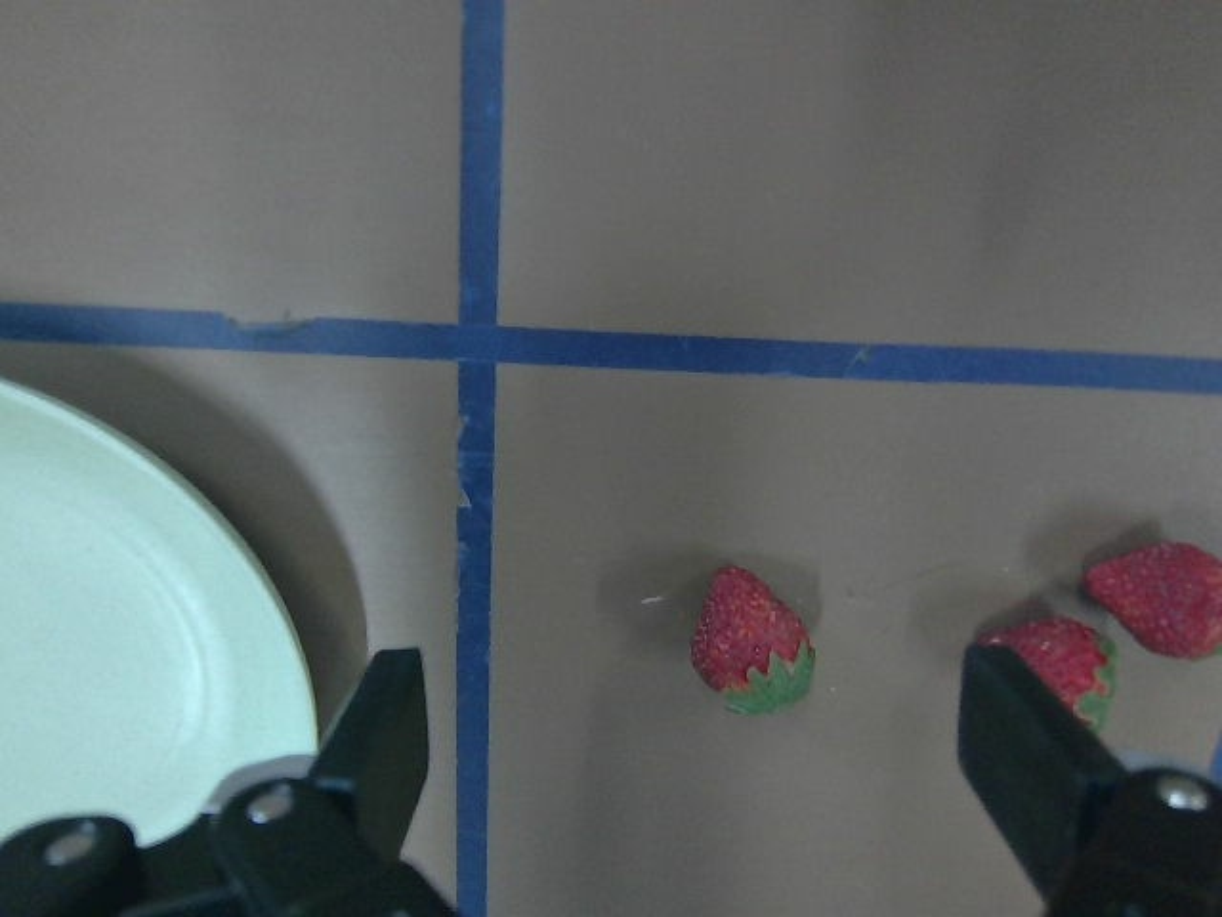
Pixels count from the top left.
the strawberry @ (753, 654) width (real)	34 mm
